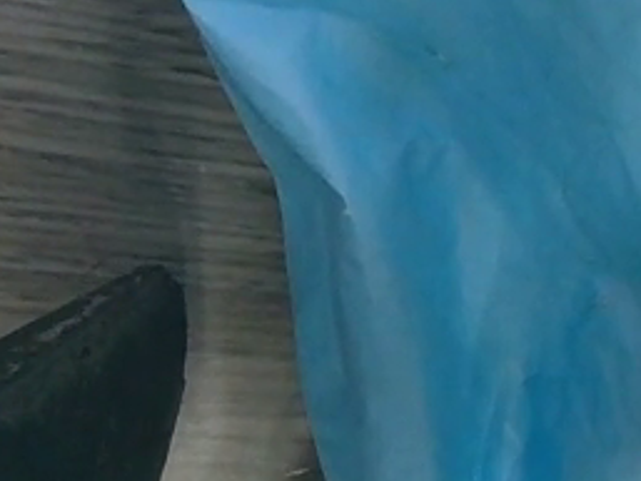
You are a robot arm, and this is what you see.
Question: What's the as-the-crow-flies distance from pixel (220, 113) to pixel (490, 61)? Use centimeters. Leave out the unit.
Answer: 5.4

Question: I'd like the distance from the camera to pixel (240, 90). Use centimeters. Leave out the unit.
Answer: 11.1

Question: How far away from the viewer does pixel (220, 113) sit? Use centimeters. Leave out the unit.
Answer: 15.0

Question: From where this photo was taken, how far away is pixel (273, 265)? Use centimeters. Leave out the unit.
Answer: 15.8

